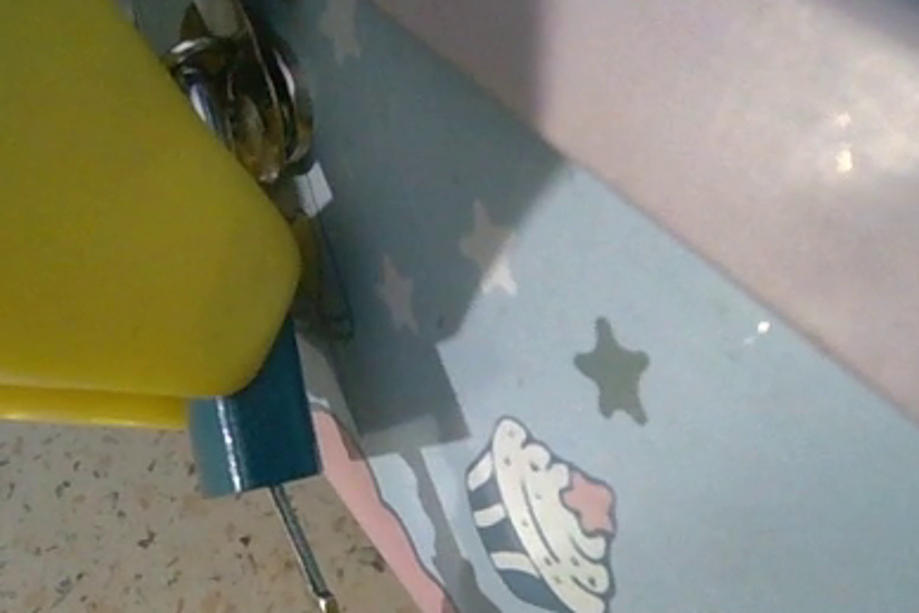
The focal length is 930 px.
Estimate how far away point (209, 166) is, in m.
0.072
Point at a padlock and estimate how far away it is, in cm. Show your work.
Pixel: (245, 439)
Edge pixels: (189, 422), (305, 399)
Size in the image = √((305 − 189)² + (422 − 399)²) = 118 px
Actual size ≈ 1.1 cm
Depth = focal length × actual size ÷ size in the image = 930 × 1.1 ÷ 118 = 8.7 cm
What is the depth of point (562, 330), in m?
0.064
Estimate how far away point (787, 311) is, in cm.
4.7
